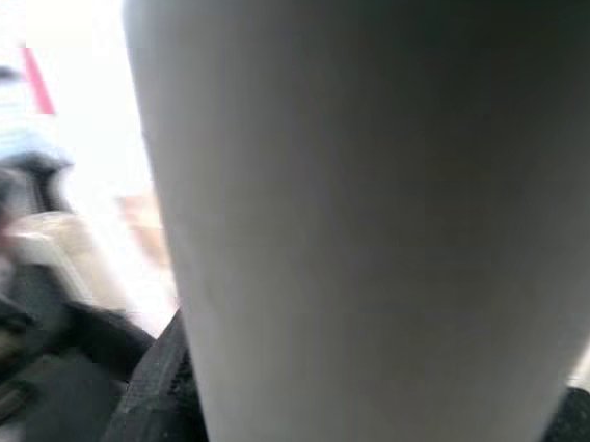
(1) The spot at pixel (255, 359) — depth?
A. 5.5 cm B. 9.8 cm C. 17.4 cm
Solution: A
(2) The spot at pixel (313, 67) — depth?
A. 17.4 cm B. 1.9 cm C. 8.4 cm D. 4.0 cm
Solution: D
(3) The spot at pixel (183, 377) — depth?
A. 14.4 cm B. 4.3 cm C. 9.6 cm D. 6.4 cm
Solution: D
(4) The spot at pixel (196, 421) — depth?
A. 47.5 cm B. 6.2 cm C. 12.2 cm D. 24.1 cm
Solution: B
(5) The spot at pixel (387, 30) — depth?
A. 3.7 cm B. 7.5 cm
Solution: A
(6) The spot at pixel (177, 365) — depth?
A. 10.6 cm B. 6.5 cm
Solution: B
